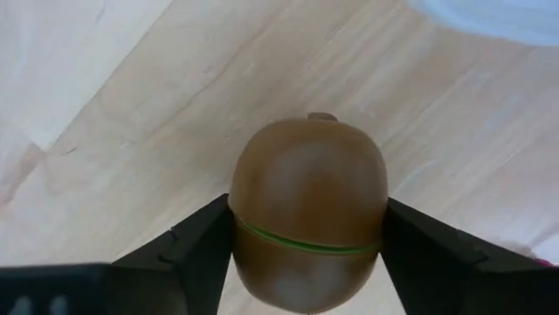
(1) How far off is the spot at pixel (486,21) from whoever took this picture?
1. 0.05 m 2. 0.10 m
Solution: 2. 0.10 m
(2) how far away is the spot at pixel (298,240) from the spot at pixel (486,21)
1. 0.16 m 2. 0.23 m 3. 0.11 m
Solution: 3. 0.11 m
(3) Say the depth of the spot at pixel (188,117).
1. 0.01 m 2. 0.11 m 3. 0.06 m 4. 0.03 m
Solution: 2. 0.11 m
